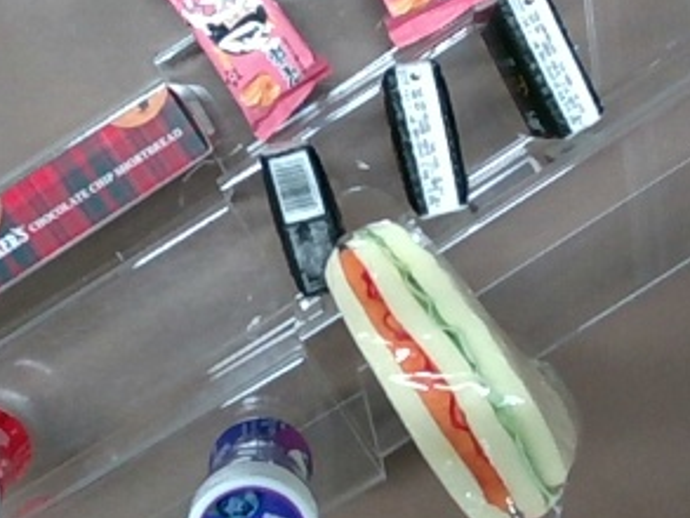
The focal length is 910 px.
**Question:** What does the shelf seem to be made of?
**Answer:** Clear plastic

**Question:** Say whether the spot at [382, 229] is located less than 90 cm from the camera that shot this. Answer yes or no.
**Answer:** Yes.

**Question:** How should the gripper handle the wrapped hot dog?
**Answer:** Grip it gently around its sides so the soft bun isn't squashed.

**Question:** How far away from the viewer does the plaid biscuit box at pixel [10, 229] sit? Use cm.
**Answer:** 46.3

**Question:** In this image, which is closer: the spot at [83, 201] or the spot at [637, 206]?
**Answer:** spot at [83, 201]

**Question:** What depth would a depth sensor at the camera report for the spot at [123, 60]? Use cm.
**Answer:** 56.1

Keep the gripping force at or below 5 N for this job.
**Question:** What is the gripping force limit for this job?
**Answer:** 5 N

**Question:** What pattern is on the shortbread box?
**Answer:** It has a red and black plaid pattern.

